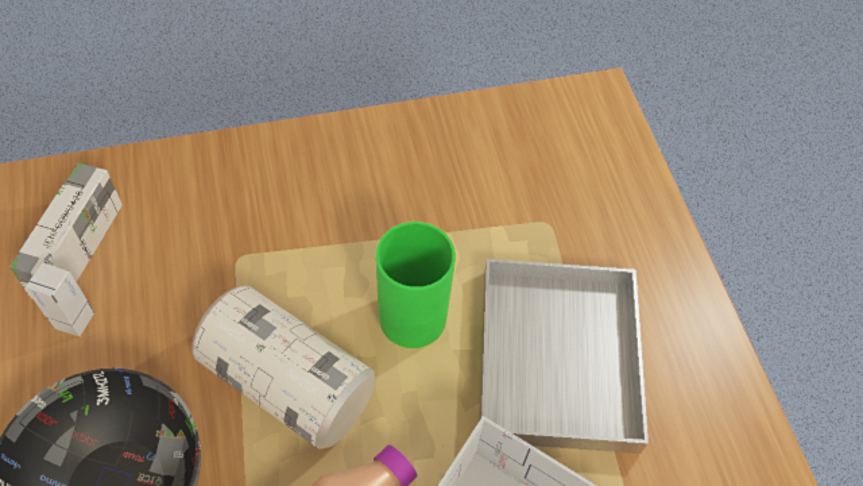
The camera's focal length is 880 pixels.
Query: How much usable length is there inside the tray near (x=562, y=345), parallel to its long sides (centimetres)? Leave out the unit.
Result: 13.9
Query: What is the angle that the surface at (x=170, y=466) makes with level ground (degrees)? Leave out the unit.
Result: 38
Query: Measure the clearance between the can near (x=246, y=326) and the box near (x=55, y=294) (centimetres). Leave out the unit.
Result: 9.9
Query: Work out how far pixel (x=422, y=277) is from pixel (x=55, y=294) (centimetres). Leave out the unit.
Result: 26.9
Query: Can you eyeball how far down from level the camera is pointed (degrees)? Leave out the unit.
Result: 58
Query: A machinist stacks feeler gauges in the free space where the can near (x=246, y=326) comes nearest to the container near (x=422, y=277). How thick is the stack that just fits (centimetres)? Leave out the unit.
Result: 4.0
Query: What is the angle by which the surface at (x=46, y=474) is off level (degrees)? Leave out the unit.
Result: 44
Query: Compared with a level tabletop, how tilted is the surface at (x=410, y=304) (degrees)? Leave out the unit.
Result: 89
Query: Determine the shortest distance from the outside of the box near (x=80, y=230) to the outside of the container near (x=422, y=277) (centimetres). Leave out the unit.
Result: 23.8
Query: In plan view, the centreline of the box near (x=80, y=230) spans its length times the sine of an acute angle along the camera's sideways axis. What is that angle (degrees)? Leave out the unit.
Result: 13
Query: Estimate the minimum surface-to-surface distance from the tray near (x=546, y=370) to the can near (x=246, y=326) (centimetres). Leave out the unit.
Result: 7.9
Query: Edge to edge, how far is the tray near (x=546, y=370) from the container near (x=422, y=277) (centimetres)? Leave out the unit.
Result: 2.8
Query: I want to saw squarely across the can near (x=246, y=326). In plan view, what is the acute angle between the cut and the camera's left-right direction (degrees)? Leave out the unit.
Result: 59
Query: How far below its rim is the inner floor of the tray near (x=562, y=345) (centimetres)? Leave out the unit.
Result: 2.0
